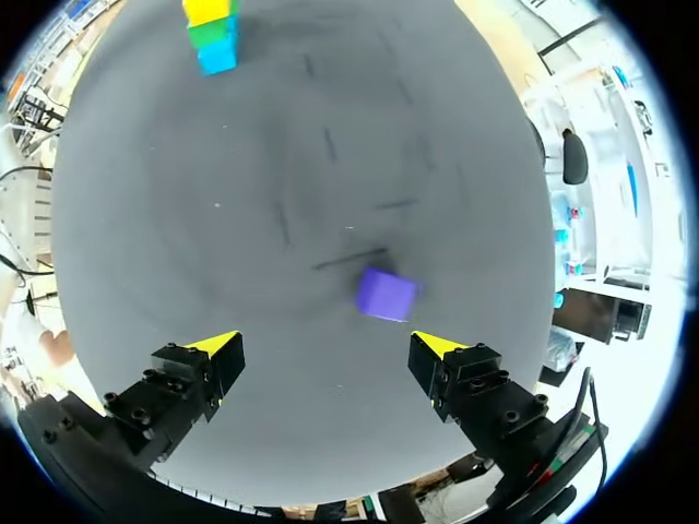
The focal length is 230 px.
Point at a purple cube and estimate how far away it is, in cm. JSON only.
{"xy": [384, 295], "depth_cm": 14.8}
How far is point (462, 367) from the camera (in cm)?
6.1
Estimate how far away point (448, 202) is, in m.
0.183
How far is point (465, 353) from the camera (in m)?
0.071
